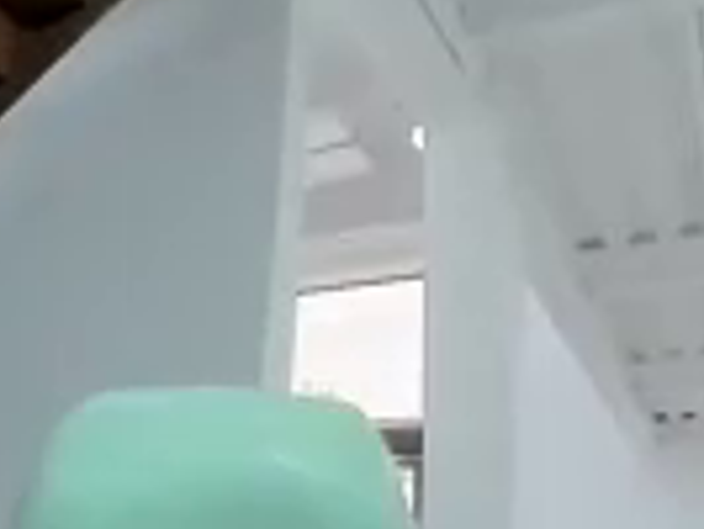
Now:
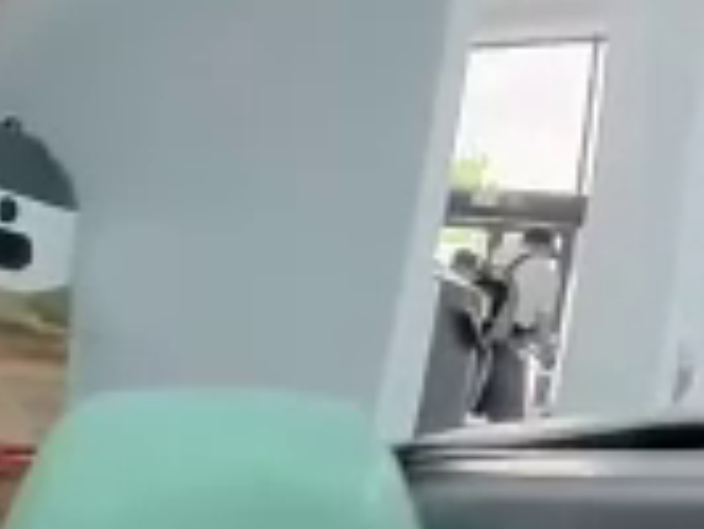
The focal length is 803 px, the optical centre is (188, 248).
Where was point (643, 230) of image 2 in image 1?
[477, 503]
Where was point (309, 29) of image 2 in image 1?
[132, 355]
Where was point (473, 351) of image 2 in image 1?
out of view
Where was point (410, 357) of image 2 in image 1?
out of view
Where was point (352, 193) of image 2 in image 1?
hidden
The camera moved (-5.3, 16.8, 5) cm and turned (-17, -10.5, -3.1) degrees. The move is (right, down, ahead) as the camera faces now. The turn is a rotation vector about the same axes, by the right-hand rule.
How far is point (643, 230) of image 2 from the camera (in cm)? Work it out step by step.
Match in image 1: (477, 503)
Lens distortion: too large to triangulate
Estimated depth ≈ 181.7 cm
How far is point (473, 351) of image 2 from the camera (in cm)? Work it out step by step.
Match in image 1: out of view, so can't triangulate
Estimated depth ≈ 196.8 cm
